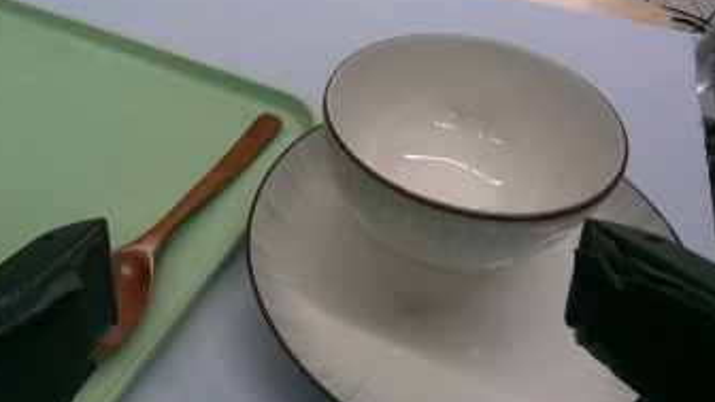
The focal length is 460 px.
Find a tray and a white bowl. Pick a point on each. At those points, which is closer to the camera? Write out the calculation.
Tray: pixel (35, 126), depth ≈ 27.9 cm
White bowl: pixel (479, 156), depth ≈ 22.8 cm
Comparison: 22.8 < 27.9
Closer to the camera: white bowl
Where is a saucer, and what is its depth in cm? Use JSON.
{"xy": [437, 349], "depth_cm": 18.4}
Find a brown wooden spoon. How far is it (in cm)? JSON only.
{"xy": [135, 256], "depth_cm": 20.5}
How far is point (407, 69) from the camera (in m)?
0.22
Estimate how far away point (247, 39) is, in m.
0.35
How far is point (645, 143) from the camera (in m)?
0.28
